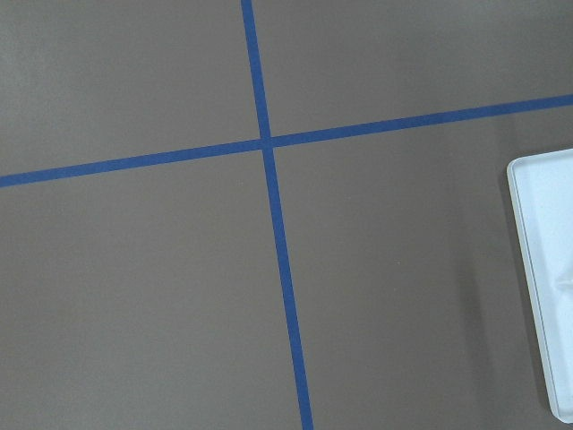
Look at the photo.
**Estimate the distance between the camera and the surface at (419, 20).
a) 67.6 centimeters
b) 39.2 centimeters**
b

**Depth estimate for the surface at (212, 167), please.
a) 38.4 centimeters
b) 88.4 centimeters
c) 58.2 centimeters**
a

**What depth does the camera see the surface at (55, 38) at?
a) 55.1 centimeters
b) 38.7 centimeters**
b

